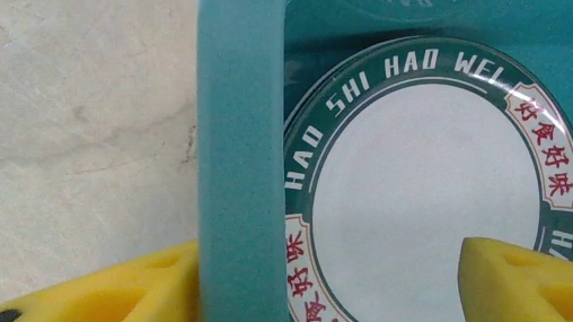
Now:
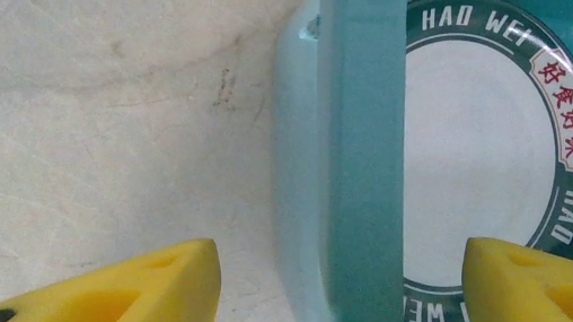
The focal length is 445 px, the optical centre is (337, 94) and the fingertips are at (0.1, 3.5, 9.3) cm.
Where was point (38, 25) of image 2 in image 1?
out of view
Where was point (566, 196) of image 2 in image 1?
[553, 236]
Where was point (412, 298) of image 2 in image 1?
out of view
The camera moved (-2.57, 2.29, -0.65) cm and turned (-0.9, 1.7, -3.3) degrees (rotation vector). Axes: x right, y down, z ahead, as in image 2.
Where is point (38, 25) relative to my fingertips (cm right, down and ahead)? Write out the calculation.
Same point in image 1: out of view, so can't triangulate
Depth by eye ≈ 21.8 cm
Right of the camera ≈ -14.9 cm
Down from the camera ≈ -3.4 cm
From the fingertips = (right, down, depth) - fingertips = (-14.9, -3.4, 21.8) - (0.1, 3.5, 9.3) = (-15.0, -6.9, 12.5) cm
Between the fingers? no
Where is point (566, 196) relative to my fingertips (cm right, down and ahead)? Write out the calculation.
Same point in image 1: (553, 236)
Lens distortion: small
Corrected for the turn = (553, 236) rotated by (0.9, -1.7, 3.3) degrees = (528, 238)
Parallax in y = 238 - 196 = 42 px
Pixels from centre = 238 - 94 = 144 px
Depth = (focal length × move down - pixels from centre × move ahead) / parallax = (445 × 2.29 - 144 × (-0.65)) / 42 = (1019.05 - (-93.6)) / 42 = 1112.65 / 42 = 26.5 cm
Right of the camera ≈ 13.9 cm
Down from the camera ≈ 6.1 cm
From the fingertips = (right, down, depth) - fingertips = (13.9, 6.1, 26.5) - (0.1, 3.5, 9.3) = (13.8, 2.6, 17.2) cm
Between the fingers? no
